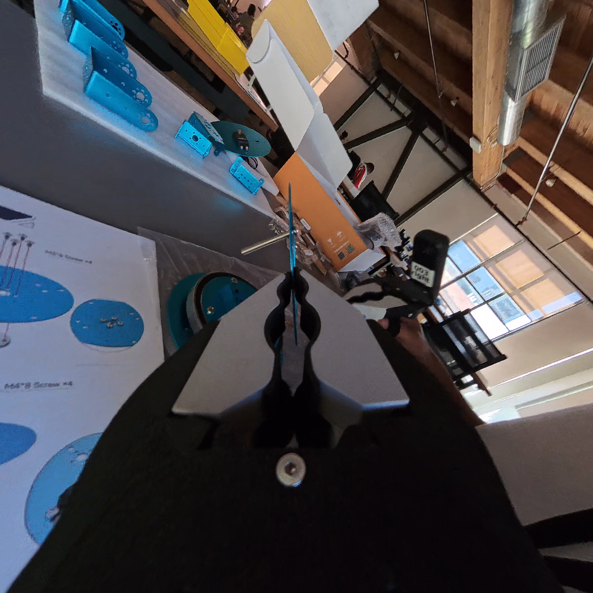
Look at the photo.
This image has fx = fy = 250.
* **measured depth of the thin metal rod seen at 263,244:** 31.5 cm.
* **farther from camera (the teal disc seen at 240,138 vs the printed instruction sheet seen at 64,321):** The teal disc.
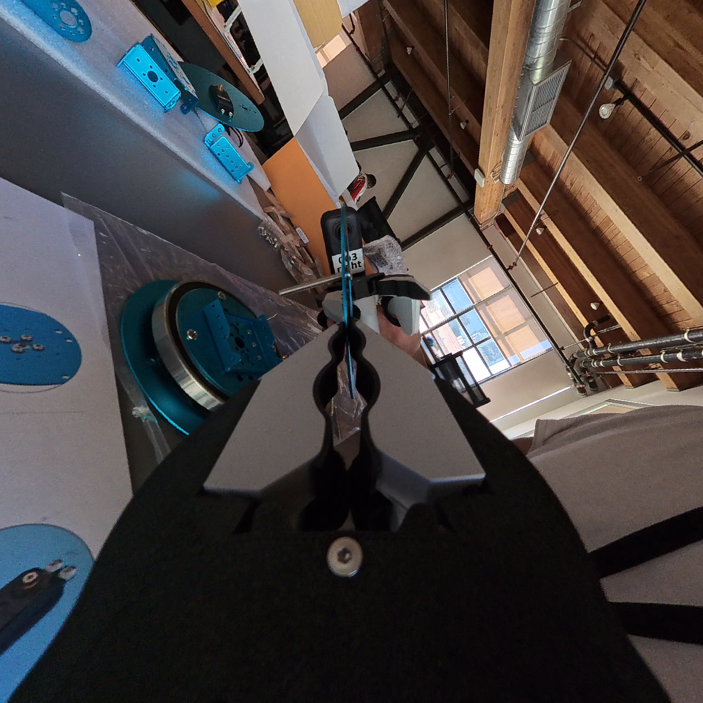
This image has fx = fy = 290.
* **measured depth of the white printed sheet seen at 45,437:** 9.9 cm.
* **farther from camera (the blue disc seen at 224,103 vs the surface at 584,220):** The surface at 584,220.
